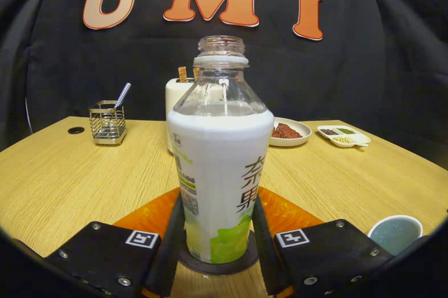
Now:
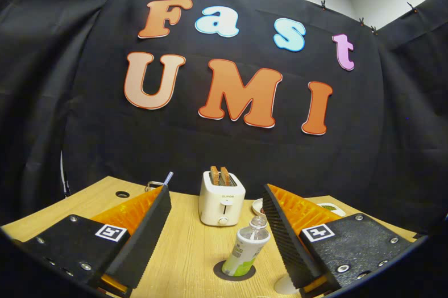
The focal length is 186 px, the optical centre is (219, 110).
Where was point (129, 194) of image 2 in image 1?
[85, 129]
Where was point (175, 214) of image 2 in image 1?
[136, 144]
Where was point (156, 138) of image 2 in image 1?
[119, 58]
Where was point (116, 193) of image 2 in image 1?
[70, 130]
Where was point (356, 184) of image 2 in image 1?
[366, 109]
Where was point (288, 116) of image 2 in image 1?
[274, 16]
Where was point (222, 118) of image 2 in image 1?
[193, 18]
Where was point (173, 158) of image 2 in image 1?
[140, 77]
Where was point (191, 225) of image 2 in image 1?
[156, 150]
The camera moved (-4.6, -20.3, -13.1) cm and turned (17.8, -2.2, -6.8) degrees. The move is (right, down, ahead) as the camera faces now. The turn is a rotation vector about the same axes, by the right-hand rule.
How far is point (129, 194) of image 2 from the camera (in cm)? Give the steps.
In image 1: (85, 129)
Lens distortion: too large to triangulate
Depth by eye ≈ 56.1 cm
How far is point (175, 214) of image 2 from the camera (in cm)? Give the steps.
In image 1: (136, 144)
Lens distortion: too large to triangulate
Depth by eye ≈ 49.4 cm
